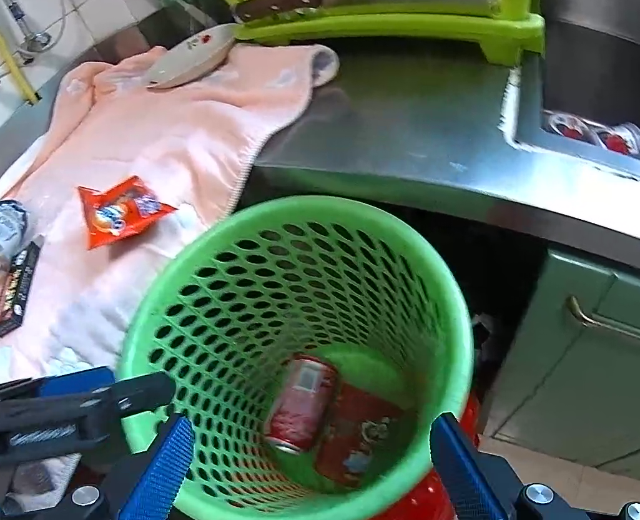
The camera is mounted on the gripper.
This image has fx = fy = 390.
the surface at (506,421) or the surface at (418,346) nearer camera: the surface at (418,346)
the surface at (84,76) z distance from camera: 24.5 inches
farther item, the surface at (635,321) vs the surface at (82,118): the surface at (82,118)
further back: the surface at (270,24) or the surface at (163,68): the surface at (163,68)
real distance the surface at (635,321) to the surface at (82,118): 35.7 inches
